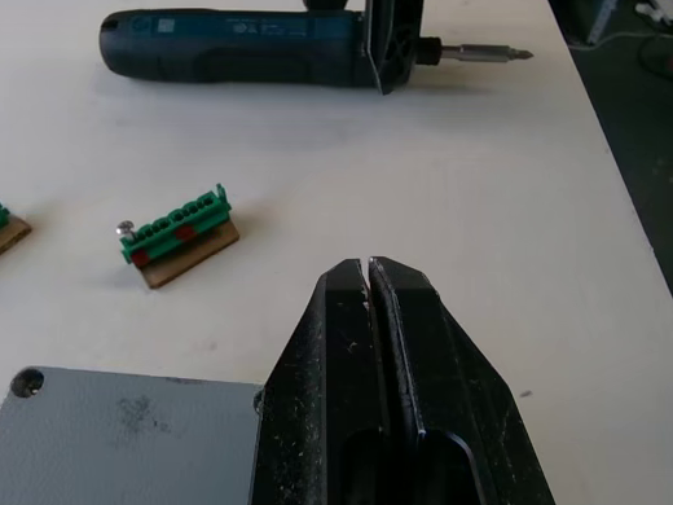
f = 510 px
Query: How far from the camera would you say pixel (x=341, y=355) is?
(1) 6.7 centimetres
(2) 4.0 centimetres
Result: 1
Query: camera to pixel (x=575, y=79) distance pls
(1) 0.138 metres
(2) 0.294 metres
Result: 2
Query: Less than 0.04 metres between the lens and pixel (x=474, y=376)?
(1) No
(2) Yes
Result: 1
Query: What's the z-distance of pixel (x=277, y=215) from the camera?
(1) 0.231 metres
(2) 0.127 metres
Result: 1
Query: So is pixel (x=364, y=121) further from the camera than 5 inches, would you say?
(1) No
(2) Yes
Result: 2
